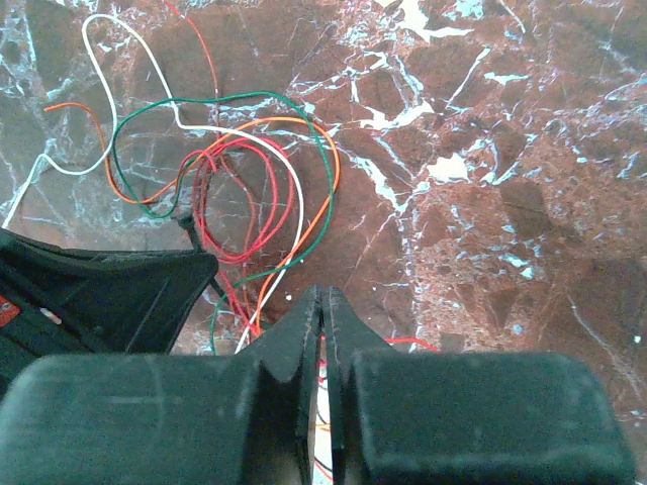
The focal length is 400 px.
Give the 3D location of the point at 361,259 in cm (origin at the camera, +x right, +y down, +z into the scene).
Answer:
(2.1, 0.8, 23.5)

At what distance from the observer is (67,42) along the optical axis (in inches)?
12.80

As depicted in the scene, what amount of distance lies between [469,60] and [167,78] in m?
0.210

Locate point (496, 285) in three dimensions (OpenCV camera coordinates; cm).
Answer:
(9.1, 2.1, 21.0)

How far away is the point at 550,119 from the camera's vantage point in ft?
0.675

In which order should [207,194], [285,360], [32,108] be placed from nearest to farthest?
[285,360] → [207,194] → [32,108]

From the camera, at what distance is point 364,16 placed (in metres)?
0.242

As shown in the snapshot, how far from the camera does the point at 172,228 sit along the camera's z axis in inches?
11.08

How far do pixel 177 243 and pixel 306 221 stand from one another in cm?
9.9

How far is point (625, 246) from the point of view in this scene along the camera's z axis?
0.631 ft

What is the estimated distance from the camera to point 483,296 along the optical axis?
21.2 centimetres

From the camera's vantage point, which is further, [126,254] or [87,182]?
[87,182]

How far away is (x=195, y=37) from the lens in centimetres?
28.2

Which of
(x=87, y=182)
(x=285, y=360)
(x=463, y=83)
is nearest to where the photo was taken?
(x=285, y=360)

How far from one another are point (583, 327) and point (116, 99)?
34.7 cm

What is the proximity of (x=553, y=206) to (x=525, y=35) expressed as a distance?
0.308 feet

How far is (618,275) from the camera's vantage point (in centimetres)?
19.3

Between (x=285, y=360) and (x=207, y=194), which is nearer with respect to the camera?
(x=285, y=360)

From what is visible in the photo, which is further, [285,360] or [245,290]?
[245,290]

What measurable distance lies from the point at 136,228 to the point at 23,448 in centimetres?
28.7

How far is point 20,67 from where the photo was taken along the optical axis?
0.343 m

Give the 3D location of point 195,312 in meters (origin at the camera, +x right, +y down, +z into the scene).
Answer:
(-0.090, 0.046, 0.272)

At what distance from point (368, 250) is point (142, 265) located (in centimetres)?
12.2
